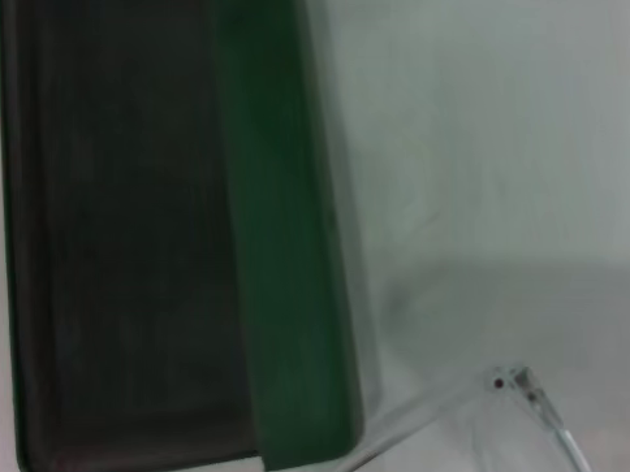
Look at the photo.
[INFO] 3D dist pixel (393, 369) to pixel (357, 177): 6 centimetres
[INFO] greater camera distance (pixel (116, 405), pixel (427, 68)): pixel (427, 68)
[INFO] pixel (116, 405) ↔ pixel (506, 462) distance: 11 centimetres
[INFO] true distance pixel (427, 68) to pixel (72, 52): 10 centimetres
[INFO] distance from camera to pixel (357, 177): 23 centimetres
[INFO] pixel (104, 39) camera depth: 22 centimetres
